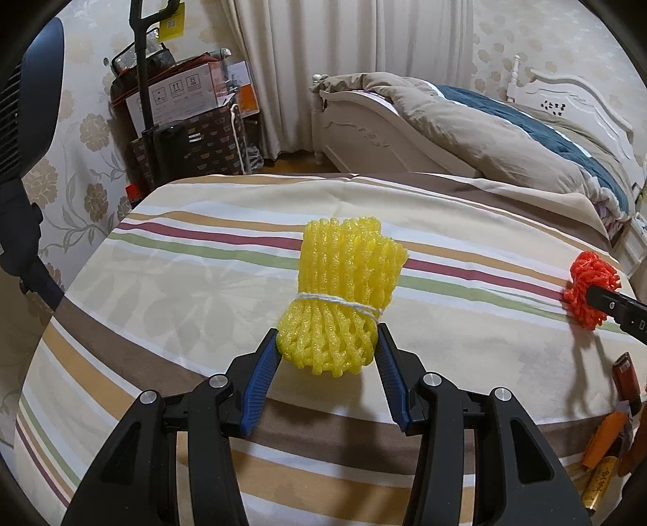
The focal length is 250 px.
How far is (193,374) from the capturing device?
13.0cm

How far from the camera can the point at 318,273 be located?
10.3 centimetres

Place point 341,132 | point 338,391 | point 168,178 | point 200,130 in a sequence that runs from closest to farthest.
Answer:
point 338,391
point 168,178
point 200,130
point 341,132

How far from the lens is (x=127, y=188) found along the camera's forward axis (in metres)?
0.677

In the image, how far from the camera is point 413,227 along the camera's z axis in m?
0.215

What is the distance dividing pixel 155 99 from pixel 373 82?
787 millimetres

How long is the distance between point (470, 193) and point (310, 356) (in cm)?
27.6

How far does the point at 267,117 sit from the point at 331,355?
1718 millimetres

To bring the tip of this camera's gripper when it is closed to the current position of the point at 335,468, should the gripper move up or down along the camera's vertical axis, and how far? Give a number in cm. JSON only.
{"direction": "down", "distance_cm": 6.5}

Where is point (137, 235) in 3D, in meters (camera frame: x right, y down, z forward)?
(-0.212, -0.041, 0.220)

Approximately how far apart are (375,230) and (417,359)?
5.8 cm

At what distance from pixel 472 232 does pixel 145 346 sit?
298 millimetres

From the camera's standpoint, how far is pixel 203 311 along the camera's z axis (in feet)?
0.526

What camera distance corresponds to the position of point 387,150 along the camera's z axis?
755 millimetres

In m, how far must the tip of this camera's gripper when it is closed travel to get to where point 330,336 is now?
0.037

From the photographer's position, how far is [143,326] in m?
0.150

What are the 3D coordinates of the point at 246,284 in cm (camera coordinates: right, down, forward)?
(-5.7, 0.9, 17.6)

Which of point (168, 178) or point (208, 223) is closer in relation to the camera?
point (208, 223)

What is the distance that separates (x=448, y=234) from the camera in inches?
8.19

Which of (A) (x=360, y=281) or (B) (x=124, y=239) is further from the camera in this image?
(B) (x=124, y=239)

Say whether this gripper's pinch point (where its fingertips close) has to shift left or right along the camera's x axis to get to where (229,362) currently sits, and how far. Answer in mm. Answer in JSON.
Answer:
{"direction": "left", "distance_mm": 58}

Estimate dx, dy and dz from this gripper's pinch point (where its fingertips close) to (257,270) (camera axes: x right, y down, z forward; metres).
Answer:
(-0.051, -0.036, 0.054)

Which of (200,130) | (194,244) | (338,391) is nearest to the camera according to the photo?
(338,391)

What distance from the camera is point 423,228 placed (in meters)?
0.214

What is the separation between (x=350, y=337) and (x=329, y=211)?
0.523 feet

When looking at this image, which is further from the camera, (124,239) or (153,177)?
(153,177)

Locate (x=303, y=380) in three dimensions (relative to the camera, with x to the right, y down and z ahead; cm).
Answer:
(-1.2, 6.1, 13.0)
